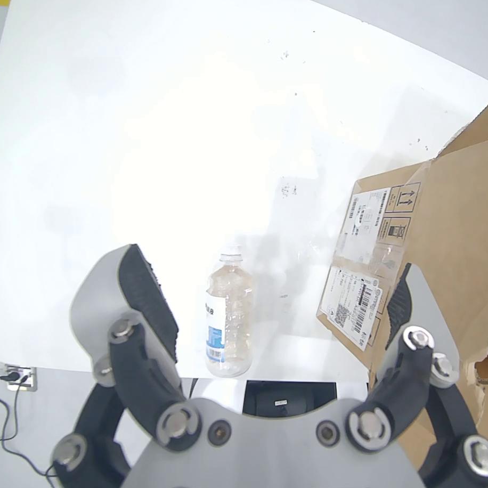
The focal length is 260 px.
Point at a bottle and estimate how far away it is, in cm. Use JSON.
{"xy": [229, 291], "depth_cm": 32.3}
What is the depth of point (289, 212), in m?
0.40
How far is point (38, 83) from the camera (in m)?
0.30
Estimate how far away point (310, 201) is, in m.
0.40
